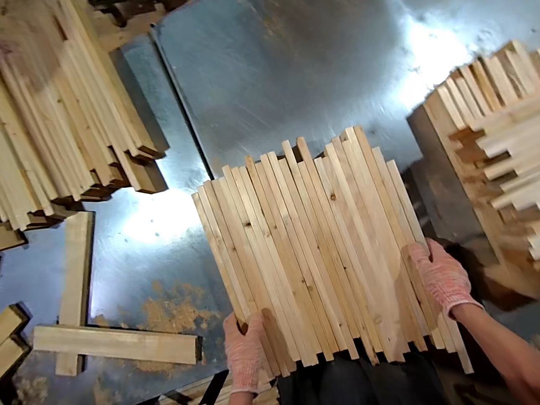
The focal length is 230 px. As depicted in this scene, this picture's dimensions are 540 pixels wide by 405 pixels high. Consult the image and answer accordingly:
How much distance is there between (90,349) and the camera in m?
0.69

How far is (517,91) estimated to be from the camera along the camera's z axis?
50.3 cm

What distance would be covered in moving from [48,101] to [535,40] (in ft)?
4.19

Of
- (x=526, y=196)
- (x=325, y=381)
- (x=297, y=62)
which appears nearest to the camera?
(x=526, y=196)

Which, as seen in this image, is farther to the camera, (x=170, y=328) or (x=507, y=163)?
(x=170, y=328)

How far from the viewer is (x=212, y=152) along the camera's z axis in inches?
26.16

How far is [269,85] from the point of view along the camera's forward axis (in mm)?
657

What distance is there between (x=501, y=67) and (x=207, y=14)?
0.76 meters

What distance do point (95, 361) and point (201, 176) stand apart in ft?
2.10

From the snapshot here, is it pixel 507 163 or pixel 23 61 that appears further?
pixel 23 61

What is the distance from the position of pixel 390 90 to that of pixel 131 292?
2.978ft

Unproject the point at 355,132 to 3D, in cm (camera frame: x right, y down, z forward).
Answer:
(20.2, -16.6, 55.2)

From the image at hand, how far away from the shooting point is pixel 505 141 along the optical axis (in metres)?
0.44

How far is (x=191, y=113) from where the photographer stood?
678 mm

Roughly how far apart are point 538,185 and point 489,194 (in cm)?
6.7

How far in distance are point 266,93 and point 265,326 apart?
24.11 inches

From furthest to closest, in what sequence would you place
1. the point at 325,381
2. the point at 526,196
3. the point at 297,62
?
1. the point at 297,62
2. the point at 325,381
3. the point at 526,196

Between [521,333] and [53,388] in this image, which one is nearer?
[521,333]

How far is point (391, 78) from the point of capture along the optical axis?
1.982 feet

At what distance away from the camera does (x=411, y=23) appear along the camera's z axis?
61.5cm

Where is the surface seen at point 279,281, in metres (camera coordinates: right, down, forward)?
(0.024, 0.189, 0.561)

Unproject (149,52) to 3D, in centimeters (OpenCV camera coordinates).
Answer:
(-35.9, -44.8, 69.8)

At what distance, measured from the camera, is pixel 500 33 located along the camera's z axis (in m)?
0.57
